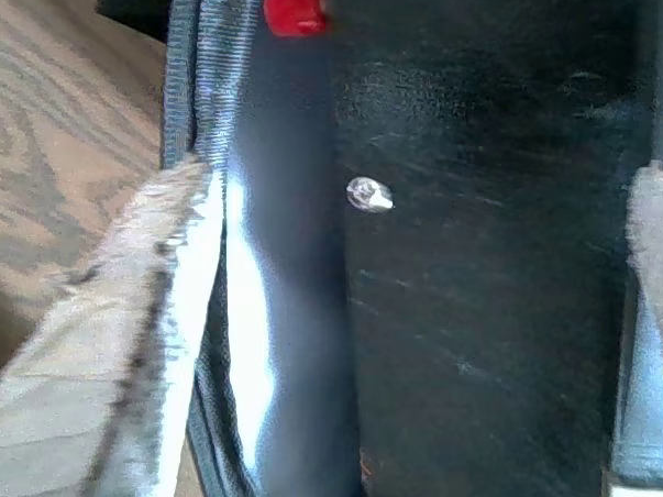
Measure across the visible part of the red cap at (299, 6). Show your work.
Physical span ≈ 1.3 cm
Opposite edges: (263, 6), (322, 6)
Span in pixels = 322 - 263 = 59 px
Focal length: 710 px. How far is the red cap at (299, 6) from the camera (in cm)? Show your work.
Distance from the camera = focal length × physical span / span in pixels = 710 × 1.3 / 59 = 15.6 cm
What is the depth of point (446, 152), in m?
0.15
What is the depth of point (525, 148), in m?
0.14
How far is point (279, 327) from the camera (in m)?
0.19
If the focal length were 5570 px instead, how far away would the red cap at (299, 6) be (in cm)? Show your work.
Distance from the camera = focal length × physical span / span in pixels = 5570 × 1.3 / 59 = 122.7 cm
